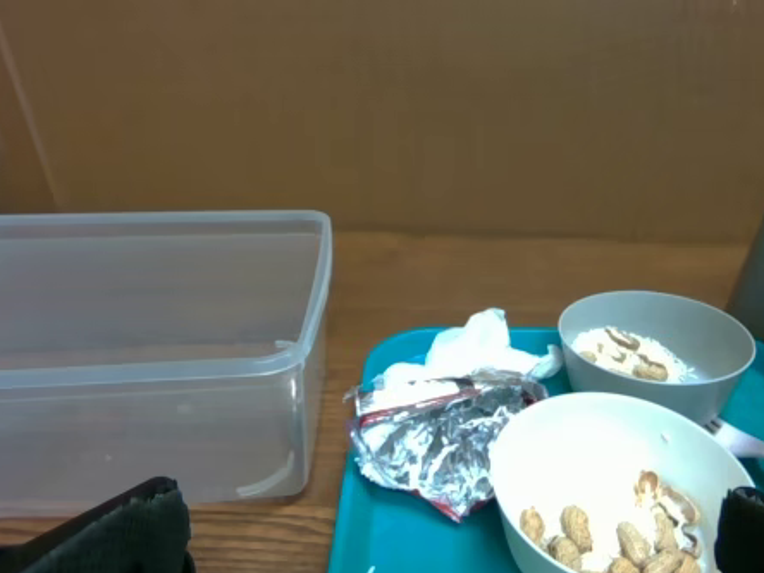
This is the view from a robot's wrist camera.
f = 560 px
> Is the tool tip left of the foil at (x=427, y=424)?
No.
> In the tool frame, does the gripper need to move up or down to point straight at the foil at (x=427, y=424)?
Down.
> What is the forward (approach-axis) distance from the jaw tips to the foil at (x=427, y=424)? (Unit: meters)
Approximately 0.178 m.
